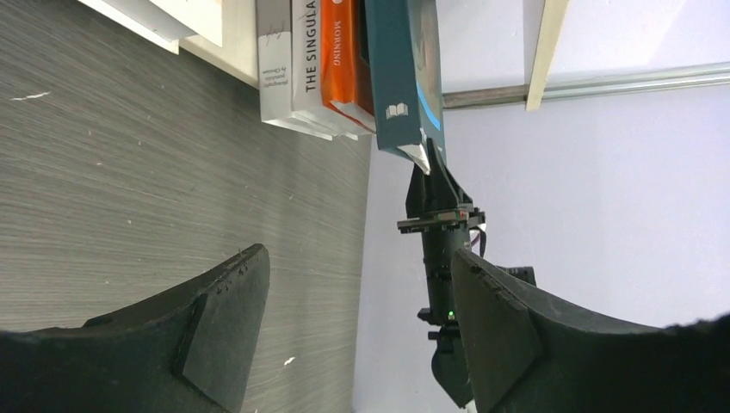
Seen from the camera, the spot at pixel (286, 353) lies at a depth of 0.55 m.
The actual distance between the spot at pixel (286, 353) and the spot at pixel (95, 253) is close to 0.33 m.
Of the spot at pixel (84, 288) and the spot at pixel (642, 162), the more distant from the viewpoint is the spot at pixel (642, 162).
Of the spot at pixel (95, 253) and the spot at pixel (138, 332), nearest the camera position is the spot at pixel (138, 332).
Comparing the spot at pixel (595, 224) and the spot at pixel (175, 44), the smaller distance from the camera belongs to the spot at pixel (175, 44).
Taking depth into account, the spot at pixel (84, 288) and the spot at pixel (595, 224) are 0.82 m apart.
